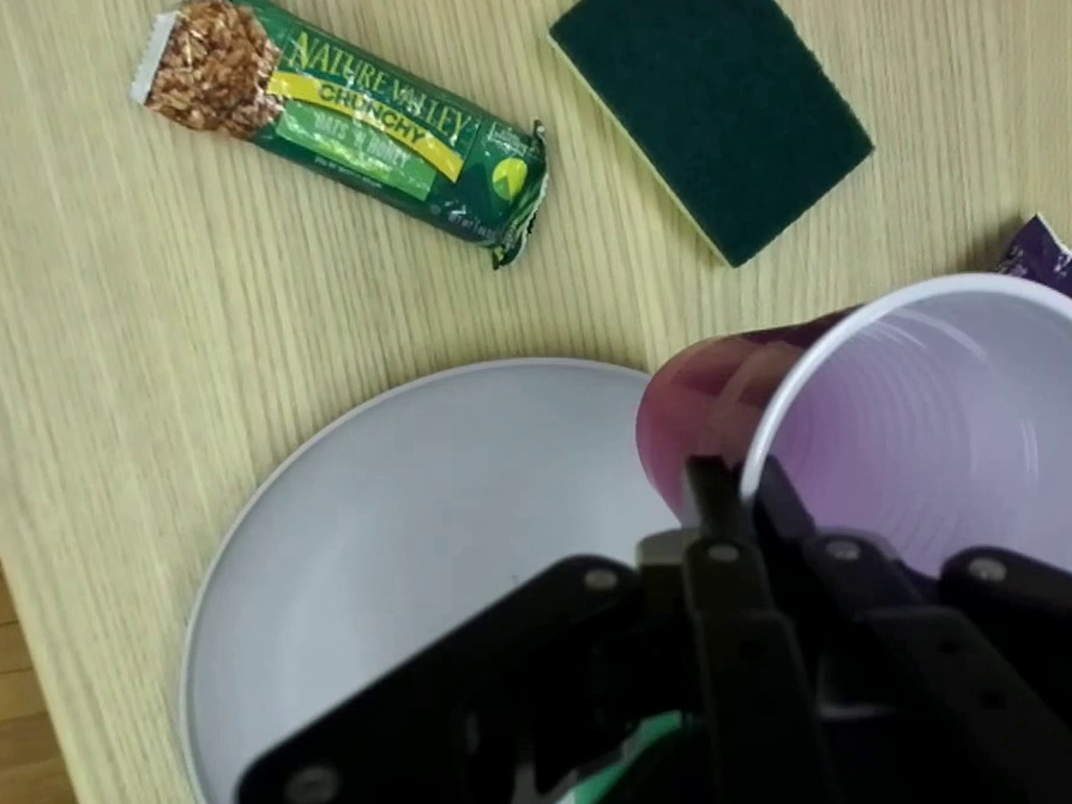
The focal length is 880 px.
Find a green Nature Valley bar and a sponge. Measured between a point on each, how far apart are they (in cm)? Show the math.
Green Nature Valley bar: at (350, 120), depth ≈ 29.0 cm
Sponge: at (717, 126), depth ≈ 31.6 cm
Difference across the image ≈ 12.6 cm
Depth difference = 31.6 - 29.0 = 2.6 cm
Distance = √(difference across the image² + depth difference²) = √(12.6² + 2.6²) = 12.9 cm
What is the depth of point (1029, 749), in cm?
8.2
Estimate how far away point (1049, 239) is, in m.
0.347
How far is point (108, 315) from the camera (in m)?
0.313
